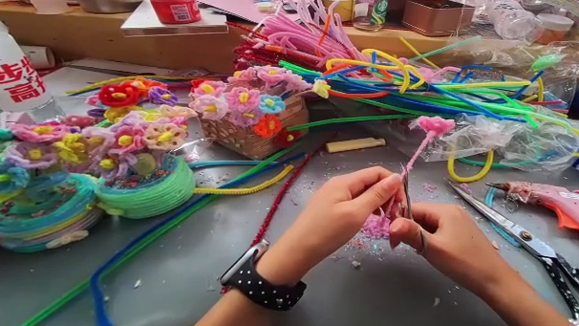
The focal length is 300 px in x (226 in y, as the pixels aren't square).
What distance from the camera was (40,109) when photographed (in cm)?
45.6

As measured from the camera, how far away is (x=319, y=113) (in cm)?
49.7

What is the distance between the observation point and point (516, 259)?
29.6 centimetres

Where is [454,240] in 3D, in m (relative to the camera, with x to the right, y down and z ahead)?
(0.122, 0.075, 0.230)

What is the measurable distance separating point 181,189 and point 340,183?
17.8 cm

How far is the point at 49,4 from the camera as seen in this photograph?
0.526 metres

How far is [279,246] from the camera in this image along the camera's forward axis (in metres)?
0.240

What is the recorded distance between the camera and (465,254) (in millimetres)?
225

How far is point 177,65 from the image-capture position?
2.048 feet

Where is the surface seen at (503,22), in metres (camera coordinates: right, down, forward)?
(0.347, -0.296, 0.376)

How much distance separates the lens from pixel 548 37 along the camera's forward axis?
0.379 meters

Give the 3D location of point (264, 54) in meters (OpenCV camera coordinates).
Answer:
(-0.036, -0.193, 0.398)

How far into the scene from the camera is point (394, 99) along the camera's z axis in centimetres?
36.7
